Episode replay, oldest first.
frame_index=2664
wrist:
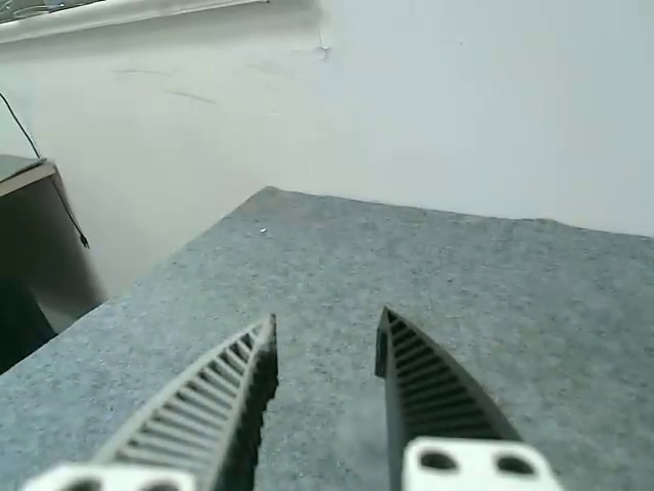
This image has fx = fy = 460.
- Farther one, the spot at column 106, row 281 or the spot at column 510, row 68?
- The spot at column 106, row 281 is farther.
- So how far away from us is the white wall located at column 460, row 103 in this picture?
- Its depth is about 454 mm.
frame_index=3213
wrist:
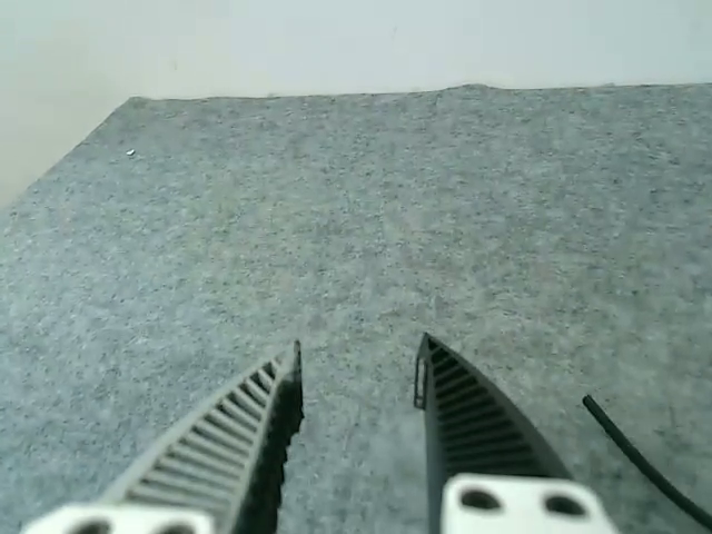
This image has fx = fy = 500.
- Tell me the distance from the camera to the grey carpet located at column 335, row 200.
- It's 354 mm away.
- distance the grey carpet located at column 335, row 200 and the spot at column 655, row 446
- I'd say 236 mm.
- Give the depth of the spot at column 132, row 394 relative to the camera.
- I'd estimate 265 mm.
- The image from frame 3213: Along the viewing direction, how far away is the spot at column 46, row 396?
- 274 mm from the camera.
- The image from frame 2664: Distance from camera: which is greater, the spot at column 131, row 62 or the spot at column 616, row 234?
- It's the spot at column 131, row 62.
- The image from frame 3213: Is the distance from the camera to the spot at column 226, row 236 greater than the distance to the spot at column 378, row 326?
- Yes
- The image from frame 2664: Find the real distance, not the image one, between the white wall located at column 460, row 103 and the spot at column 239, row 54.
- About 276 mm apart.
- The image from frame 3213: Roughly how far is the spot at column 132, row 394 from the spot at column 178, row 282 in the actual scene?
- Estimated: 81 mm.
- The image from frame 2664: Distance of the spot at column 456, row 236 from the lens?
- Roughly 469 mm from the viewpoint.
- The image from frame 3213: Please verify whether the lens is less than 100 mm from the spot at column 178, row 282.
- No
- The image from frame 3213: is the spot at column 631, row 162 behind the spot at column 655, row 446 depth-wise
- Yes
